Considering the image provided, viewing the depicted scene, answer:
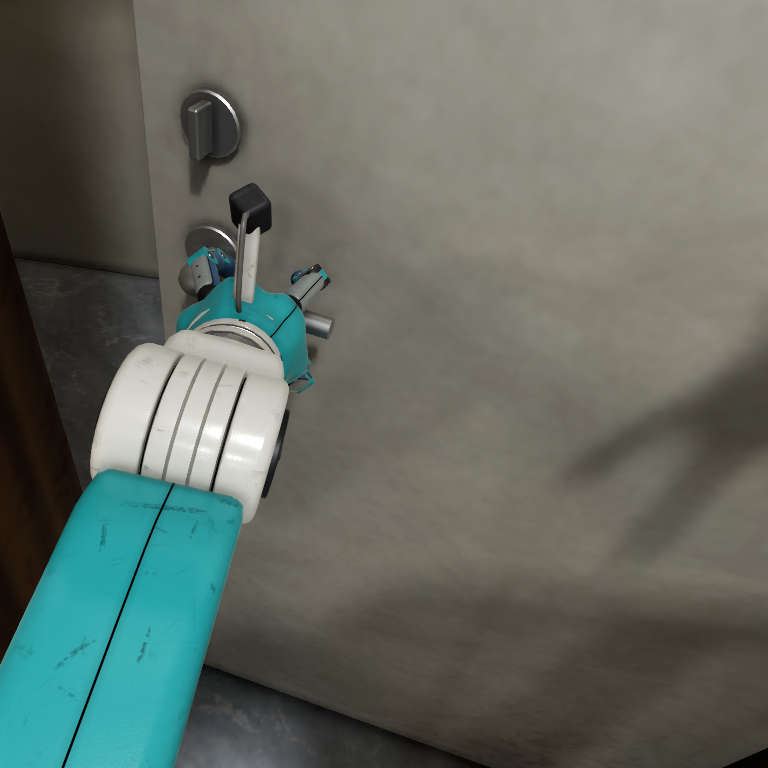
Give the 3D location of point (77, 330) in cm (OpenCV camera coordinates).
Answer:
(-95.9, -16.7, 180.3)

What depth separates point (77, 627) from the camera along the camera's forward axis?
0.585 feet

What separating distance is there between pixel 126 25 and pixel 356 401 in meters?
1.50

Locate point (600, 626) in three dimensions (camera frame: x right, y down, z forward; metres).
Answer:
(0.272, 0.305, 0.725)

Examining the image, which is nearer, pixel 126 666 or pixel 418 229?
pixel 126 666

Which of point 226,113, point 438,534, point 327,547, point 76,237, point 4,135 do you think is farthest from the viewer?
point 76,237

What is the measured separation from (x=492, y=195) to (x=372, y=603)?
629 mm

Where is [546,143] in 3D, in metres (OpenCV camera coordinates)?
(0.107, -0.158, 0.379)

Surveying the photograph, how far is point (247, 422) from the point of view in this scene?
23.0 cm

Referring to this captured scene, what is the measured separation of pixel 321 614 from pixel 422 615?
17.4cm

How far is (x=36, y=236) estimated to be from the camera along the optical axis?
1.96 metres

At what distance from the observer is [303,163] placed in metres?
0.43

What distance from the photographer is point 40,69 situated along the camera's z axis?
1.60 m

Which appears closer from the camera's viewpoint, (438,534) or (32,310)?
(438,534)

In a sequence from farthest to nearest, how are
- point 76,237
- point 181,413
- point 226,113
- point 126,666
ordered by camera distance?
point 76,237 → point 226,113 → point 181,413 → point 126,666

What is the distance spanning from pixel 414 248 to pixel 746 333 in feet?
0.84

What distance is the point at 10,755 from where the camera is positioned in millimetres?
158

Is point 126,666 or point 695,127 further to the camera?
point 695,127

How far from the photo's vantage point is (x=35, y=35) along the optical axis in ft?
5.06

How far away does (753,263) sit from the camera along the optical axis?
15.52 inches

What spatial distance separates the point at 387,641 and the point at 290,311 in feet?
2.33

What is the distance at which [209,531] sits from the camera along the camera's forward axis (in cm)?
20.9

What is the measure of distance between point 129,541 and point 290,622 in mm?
827
